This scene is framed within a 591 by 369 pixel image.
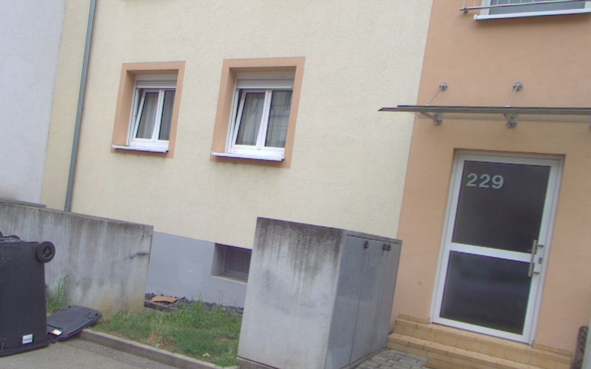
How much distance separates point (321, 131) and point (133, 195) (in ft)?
11.3

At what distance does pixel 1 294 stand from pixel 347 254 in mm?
3065

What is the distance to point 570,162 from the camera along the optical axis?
6158mm

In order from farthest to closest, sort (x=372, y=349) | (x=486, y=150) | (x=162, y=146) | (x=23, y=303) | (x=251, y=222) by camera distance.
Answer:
(x=162, y=146)
(x=251, y=222)
(x=486, y=150)
(x=372, y=349)
(x=23, y=303)

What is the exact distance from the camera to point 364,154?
710cm

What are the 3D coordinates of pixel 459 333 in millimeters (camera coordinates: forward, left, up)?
(6373, -1939, -1712)

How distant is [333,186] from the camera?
7230 mm

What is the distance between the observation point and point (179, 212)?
8.22 meters

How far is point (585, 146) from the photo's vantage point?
6132 millimetres

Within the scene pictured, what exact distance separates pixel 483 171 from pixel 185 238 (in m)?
4.32

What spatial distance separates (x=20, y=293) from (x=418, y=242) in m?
4.61

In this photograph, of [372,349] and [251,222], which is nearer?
[372,349]

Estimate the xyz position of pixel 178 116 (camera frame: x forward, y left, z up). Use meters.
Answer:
(8.46, 1.91, 1.07)

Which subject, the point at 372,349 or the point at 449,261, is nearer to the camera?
the point at 372,349

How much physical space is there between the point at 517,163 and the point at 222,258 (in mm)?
4205

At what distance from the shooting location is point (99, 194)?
8969 millimetres

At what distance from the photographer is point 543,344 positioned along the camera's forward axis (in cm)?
600

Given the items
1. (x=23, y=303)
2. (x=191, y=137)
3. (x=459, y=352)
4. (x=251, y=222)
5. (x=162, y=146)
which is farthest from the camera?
(x=162, y=146)

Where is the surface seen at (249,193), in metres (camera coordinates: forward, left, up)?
(7.76, 0.70, -0.13)

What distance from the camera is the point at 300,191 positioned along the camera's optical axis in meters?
7.42

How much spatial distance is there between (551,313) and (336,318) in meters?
3.00

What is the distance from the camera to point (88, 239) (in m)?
5.81

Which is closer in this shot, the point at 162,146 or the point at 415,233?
the point at 415,233
